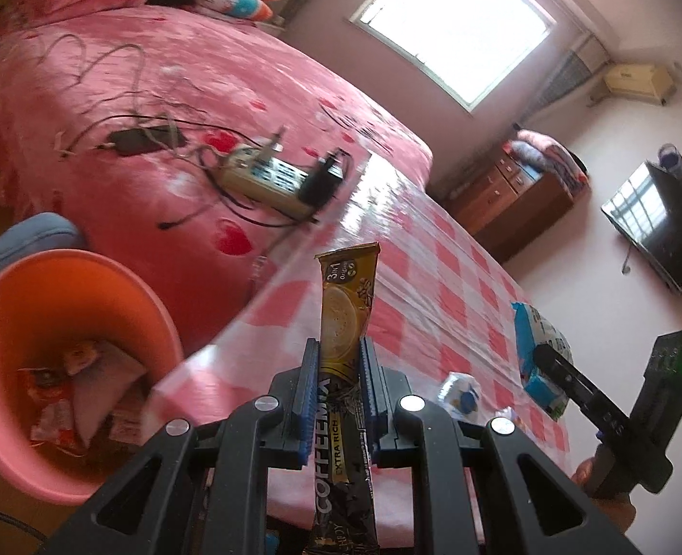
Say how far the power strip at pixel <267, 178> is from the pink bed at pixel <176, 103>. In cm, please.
That's roughly 29.9 cm.
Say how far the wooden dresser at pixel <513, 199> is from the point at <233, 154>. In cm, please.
That's roughly 166.9 cm.
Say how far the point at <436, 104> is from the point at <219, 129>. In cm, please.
That's roughly 241.6 cm.
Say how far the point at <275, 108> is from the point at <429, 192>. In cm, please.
That's roughly 222.9 cm.
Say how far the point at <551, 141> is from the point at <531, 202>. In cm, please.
That's roughly 41.3 cm.
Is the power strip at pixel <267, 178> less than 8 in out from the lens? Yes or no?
no
